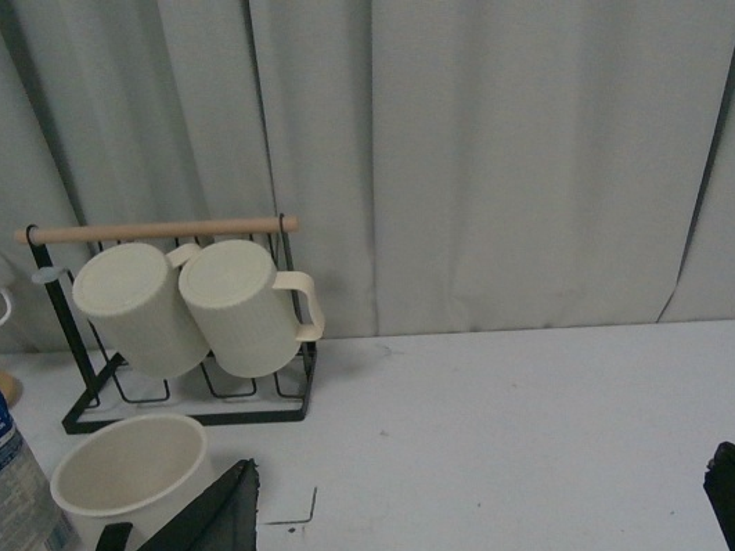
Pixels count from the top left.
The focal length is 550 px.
**Question:** tool tip to the cup located at column 143, row 467, in tool frame
Options: right 210 millimetres, then up 215 millimetres, then forward 226 millimetres | left 210 millimetres, then down 215 millimetres, then forward 226 millimetres | right 210 millimetres, then down 215 millimetres, then forward 226 millimetres | left 210 millimetres, then up 215 millimetres, then forward 226 millimetres
**Answer:** left 210 millimetres, then down 215 millimetres, then forward 226 millimetres

